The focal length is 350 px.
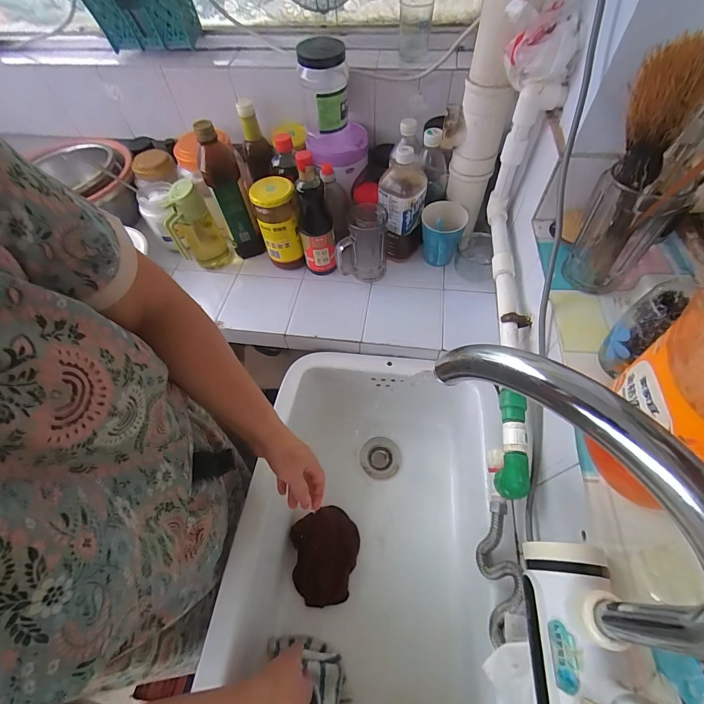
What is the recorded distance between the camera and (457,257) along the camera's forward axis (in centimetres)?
72.1

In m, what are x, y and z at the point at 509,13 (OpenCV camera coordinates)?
(0.198, -0.426, 0.440)

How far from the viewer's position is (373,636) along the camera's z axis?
1.955 feet

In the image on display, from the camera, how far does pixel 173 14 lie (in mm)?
666

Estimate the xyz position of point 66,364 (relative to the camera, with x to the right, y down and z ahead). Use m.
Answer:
(-0.181, 0.008, 0.222)

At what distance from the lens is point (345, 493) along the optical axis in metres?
0.694

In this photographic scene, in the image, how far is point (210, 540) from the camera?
419 mm

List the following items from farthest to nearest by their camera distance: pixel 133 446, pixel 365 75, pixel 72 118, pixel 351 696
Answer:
1. pixel 72 118
2. pixel 365 75
3. pixel 351 696
4. pixel 133 446

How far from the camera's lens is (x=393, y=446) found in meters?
0.776

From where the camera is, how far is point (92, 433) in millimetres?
242

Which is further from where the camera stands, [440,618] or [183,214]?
[183,214]

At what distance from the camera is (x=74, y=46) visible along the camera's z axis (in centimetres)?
77.1

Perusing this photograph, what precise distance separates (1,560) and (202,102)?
879 mm

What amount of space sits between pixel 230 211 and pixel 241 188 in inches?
2.18

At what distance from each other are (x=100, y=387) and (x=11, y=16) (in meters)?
1.085

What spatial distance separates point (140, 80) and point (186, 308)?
723mm

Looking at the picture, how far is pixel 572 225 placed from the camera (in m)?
0.527

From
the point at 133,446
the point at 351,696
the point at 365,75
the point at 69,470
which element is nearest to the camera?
the point at 69,470

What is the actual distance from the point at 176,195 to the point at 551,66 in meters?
0.628

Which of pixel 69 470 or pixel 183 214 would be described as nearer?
pixel 69 470

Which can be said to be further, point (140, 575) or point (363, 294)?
point (363, 294)

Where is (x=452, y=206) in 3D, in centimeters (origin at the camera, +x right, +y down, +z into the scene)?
(19.7, -28.7, 69.0)

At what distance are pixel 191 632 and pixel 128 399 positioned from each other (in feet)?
1.394
